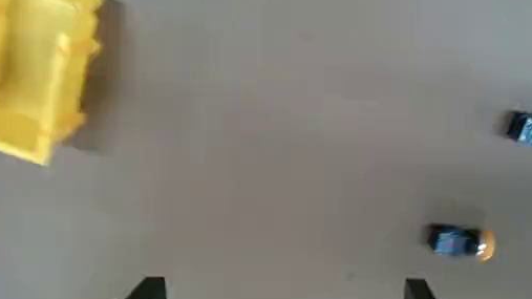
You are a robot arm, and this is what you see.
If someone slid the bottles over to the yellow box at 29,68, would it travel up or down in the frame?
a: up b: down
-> a
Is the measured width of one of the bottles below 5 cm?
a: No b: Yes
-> b
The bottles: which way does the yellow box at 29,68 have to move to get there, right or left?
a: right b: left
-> a
